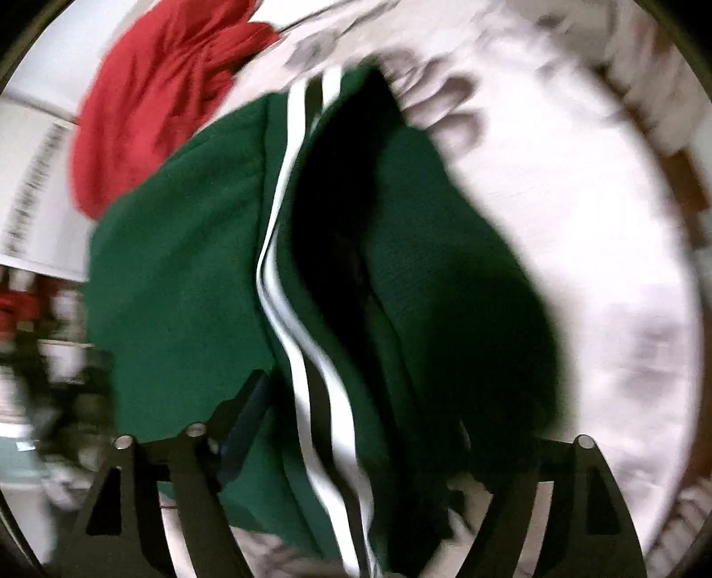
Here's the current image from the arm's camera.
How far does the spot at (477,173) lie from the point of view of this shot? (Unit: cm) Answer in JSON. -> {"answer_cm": 26.3}
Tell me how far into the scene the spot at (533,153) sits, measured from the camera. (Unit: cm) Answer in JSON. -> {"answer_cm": 23.7}
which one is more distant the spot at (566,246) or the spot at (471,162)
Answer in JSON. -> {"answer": "spot at (471,162)"}
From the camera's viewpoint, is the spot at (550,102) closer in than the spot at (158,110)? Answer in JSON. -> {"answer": true}
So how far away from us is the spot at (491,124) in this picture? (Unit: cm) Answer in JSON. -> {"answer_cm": 26.1}
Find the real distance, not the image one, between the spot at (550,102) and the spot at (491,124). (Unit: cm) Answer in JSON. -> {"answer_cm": 11.4}
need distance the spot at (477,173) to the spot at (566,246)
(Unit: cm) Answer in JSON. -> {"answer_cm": 12.6}
